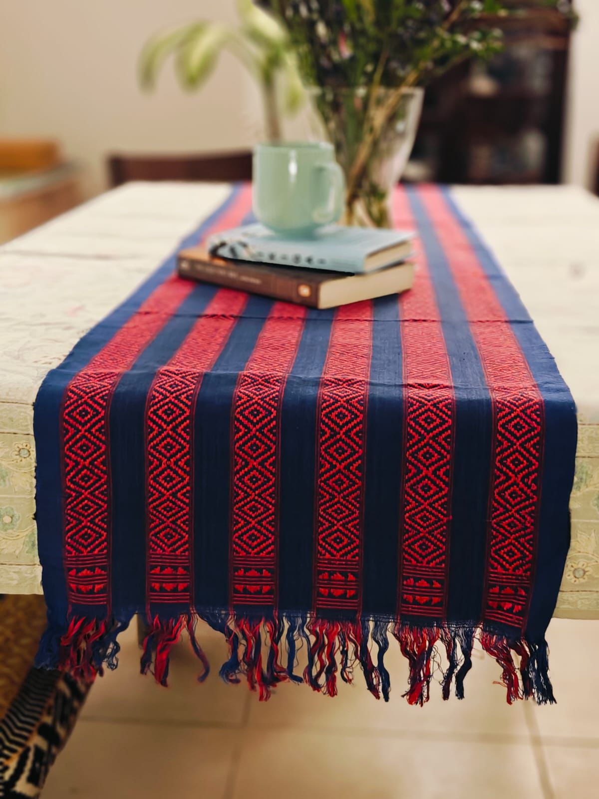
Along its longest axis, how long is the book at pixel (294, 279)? approx. 21.4 centimeters
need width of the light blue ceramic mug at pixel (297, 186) approx. 9.2 centimeters
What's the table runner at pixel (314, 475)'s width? approx. 39.1 centimeters
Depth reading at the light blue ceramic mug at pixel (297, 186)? approx. 123.1 centimeters
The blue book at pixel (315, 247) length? approx. 19.2 centimeters
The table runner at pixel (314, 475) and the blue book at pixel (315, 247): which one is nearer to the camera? the table runner
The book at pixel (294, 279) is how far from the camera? approx. 116.8 centimeters
